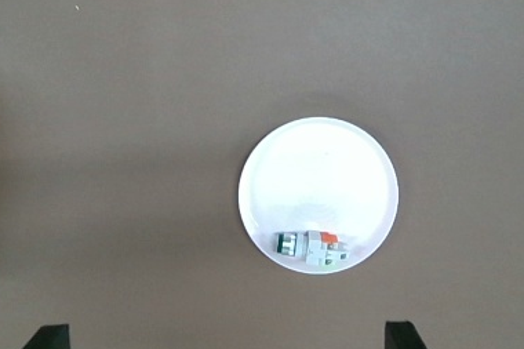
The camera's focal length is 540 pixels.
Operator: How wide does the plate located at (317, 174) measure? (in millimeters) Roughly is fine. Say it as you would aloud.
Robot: one hundred eighty-five millimetres
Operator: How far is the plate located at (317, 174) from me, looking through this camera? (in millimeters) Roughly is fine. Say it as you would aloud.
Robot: six hundred thirty millimetres
